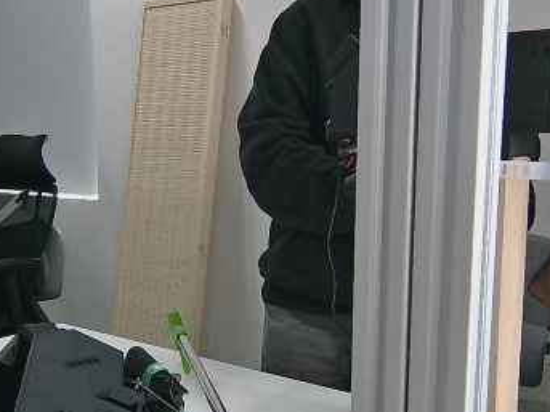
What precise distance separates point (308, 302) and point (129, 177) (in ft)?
5.445

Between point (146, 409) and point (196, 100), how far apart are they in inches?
73.11

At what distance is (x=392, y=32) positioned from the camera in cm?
37.0

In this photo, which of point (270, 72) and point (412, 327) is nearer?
point (412, 327)

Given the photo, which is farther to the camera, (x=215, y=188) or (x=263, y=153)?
(x=215, y=188)

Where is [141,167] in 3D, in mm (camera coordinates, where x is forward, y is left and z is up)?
(2870, 519, 150)

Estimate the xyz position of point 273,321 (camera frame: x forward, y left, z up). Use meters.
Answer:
(1.468, 0.003, -0.230)

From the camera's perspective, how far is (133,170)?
2.887 metres

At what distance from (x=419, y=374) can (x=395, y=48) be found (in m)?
0.159

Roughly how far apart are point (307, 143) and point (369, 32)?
3.107 ft

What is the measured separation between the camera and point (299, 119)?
1333mm

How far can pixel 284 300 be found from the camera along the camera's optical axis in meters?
1.439

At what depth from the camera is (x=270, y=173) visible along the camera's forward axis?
1.316 meters

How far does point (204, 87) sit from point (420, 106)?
2.430 metres

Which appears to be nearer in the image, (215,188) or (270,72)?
(270,72)

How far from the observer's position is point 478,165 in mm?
348

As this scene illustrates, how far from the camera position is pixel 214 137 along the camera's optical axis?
2740 millimetres

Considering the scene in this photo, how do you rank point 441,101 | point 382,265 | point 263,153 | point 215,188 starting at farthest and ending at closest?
point 215,188 → point 263,153 → point 382,265 → point 441,101

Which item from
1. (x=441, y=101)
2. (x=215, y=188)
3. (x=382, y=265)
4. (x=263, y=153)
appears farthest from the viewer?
(x=215, y=188)

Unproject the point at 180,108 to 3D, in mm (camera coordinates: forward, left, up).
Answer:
(2788, 356, 366)

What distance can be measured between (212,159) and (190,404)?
64.94 inches

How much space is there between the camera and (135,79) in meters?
2.904

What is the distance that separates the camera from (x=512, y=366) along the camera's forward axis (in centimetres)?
102.2
